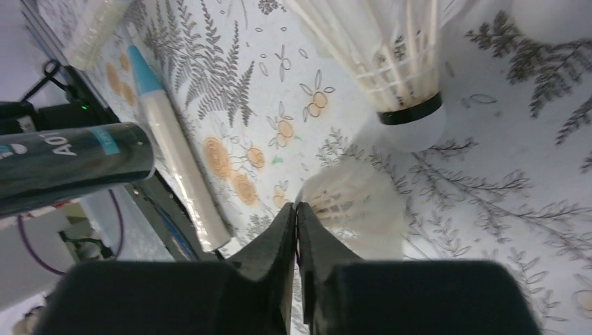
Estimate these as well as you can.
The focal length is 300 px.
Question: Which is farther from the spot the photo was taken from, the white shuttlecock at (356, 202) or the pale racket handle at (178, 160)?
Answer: It would be the pale racket handle.

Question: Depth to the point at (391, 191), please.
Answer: 0.163 meters, roughly.

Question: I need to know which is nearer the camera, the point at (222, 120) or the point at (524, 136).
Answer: Looks like the point at (524, 136).

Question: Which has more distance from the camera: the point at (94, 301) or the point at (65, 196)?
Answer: The point at (65, 196) is deeper.

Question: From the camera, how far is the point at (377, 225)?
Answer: Estimated at 0.170 meters.

